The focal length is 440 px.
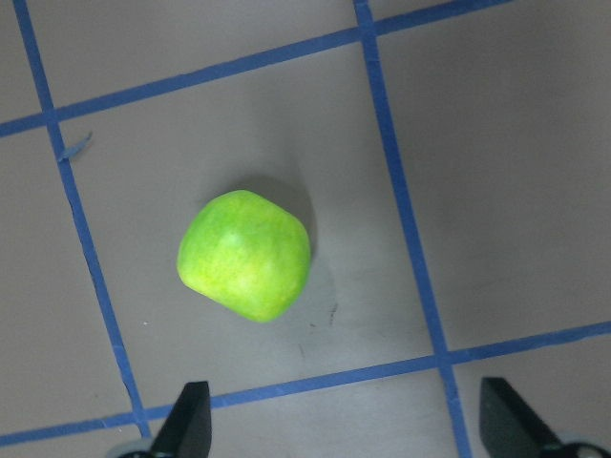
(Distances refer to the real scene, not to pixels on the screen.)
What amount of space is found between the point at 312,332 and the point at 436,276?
0.099 m

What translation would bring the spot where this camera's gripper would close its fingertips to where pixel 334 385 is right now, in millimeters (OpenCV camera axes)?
(7, 59, 172)

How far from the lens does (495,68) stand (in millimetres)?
293

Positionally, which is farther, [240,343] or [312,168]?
[240,343]

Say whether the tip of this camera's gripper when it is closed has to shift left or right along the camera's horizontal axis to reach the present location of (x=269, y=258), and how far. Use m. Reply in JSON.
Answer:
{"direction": "left", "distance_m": 0.035}

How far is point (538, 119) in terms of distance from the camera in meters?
0.295

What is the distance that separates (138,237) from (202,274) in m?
0.100

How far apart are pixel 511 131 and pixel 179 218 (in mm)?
240

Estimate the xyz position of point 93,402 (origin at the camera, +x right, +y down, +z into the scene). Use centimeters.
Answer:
(-17.0, 13.6, 35.0)

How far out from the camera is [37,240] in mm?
336

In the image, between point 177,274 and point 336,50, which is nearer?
point 336,50

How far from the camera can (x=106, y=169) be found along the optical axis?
0.324 metres

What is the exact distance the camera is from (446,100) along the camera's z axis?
0.299 meters

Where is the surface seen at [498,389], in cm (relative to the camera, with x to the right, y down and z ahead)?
(5.8, 4.8, 13.4)

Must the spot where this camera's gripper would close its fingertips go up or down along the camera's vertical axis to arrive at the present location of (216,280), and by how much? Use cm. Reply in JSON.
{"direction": "up", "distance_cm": 2.9}

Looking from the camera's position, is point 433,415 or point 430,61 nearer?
point 430,61

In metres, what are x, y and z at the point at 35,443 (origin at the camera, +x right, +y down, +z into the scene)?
(-0.223, 0.174, 0.360)

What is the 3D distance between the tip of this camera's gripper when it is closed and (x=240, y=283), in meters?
0.110

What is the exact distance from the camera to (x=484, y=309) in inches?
12.40

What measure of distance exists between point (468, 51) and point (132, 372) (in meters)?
0.338

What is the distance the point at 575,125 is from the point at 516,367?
17.3cm

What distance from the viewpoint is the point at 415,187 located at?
12.12 inches

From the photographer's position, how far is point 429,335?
32.1 centimetres

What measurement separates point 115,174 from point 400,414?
276 mm

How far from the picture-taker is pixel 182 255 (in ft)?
0.872
